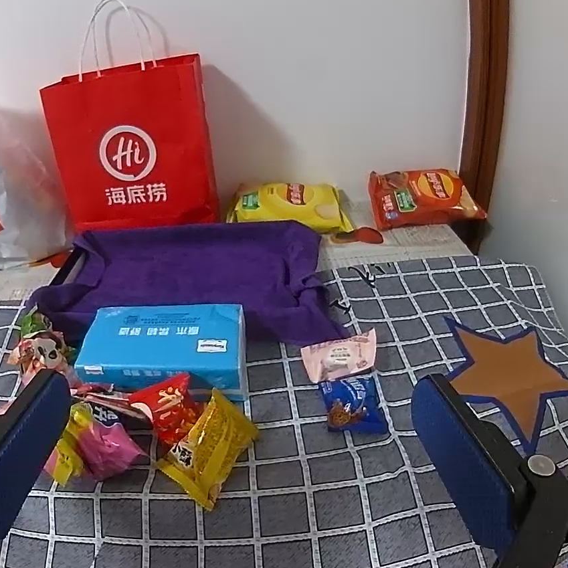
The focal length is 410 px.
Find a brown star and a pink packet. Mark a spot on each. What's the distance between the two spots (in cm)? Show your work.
Brown star: at (510, 378), depth ≈ 34.2 cm
Pink packet: at (340, 354), depth ≈ 38.3 cm
Difference across the image ≈ 18.1 cm
Depth difference = 38.3 - 34.2 = 4.1 cm
Distance = √(difference across the image² + depth difference²) = √(18.1² + 4.1²) = 18.6 cm
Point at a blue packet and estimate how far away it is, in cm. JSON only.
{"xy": [351, 405], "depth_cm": 34.4}
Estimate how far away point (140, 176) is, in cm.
58.2
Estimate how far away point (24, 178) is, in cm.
57.0
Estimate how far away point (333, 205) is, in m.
0.638
